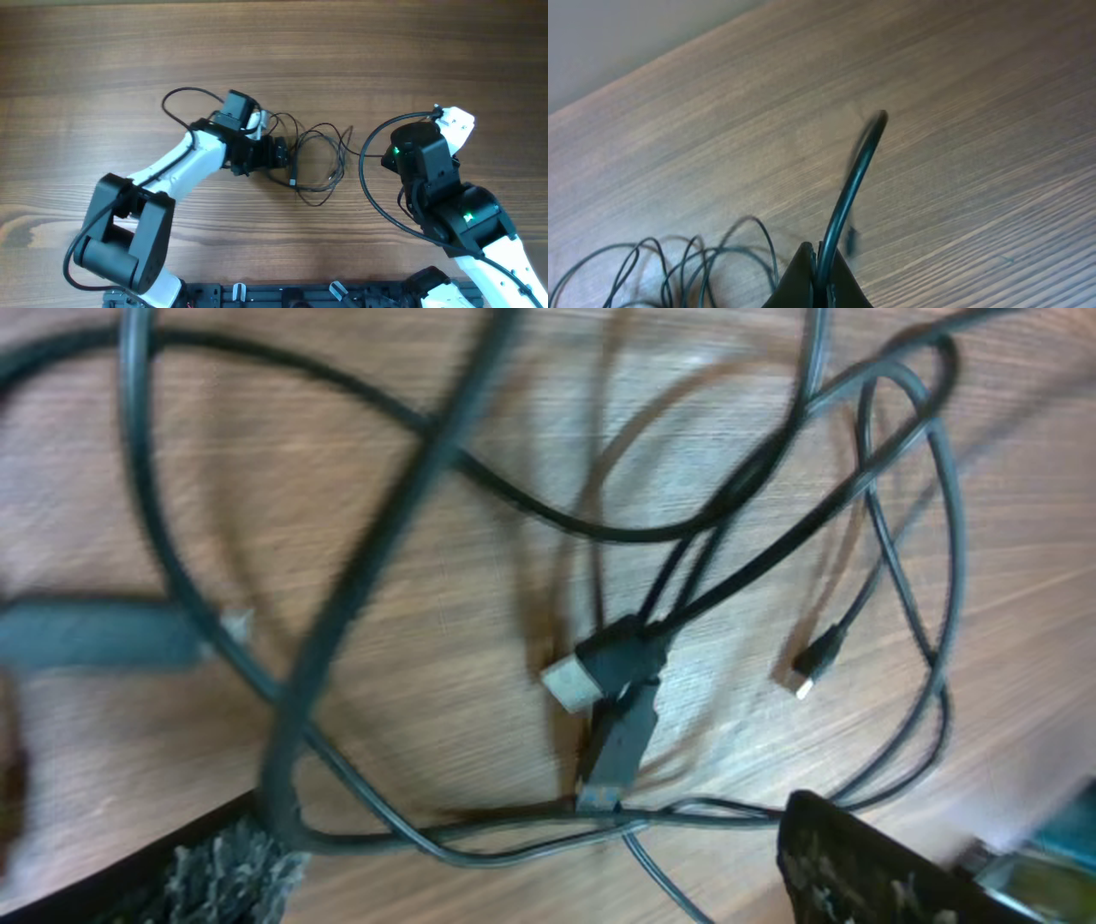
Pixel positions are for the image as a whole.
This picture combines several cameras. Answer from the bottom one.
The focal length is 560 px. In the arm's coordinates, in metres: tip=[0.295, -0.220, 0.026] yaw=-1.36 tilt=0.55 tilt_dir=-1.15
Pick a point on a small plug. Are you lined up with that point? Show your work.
Small plug: at (805, 671)
Where the gripper would land: (452, 711)
Error right in the image ≈ 0.132 m
Error up in the image ≈ -0.020 m, after correcting for the viewing angle (in raw pixels, the point is above the landing spot)
Image right, in the arm's axes = (cos(yaw), sin(yaw)) = (cos(-1.36), sin(-1.36)) = (0.209, -0.978)
Image up, in the arm's axes = (-sin(yaw), cos(yaw)) = (0.978, 0.209)
Move = error right × image right + error up × image up = 0.132 × (0.209, -0.978) + (-0.020) × (0.978, 0.209) = (0.008, -0.133) m
Target = tip + move = (0.295, -0.220) + (0.008, -0.133) = (0.303, -0.353) m
Length of the move = √(0.008² + (-0.133)²) = 0.133 m
Lined up (within 0.02 m)? 0.133 ≥ 0.02, so no
